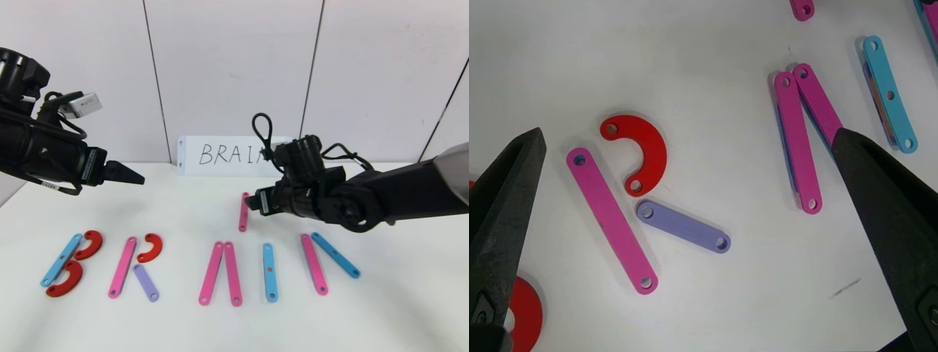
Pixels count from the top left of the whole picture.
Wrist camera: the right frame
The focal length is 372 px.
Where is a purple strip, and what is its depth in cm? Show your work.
Pixel: (681, 226)
Endpoints: (636, 206), (730, 246)
Size in pixels = √((730 - 636)² + (246 - 206)²) = 102 px
True size ≈ 9.0 cm
Distance from the camera = focal length × true size / size in pixels = 372 × 9.0 / 102 = 32.8 cm
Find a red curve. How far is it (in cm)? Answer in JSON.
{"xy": [655, 153], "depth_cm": 30.7}
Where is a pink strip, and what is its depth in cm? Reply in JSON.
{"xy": [611, 221], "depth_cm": 29.5}
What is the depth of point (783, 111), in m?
0.328
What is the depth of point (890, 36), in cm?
36.7
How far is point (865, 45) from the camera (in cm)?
35.1
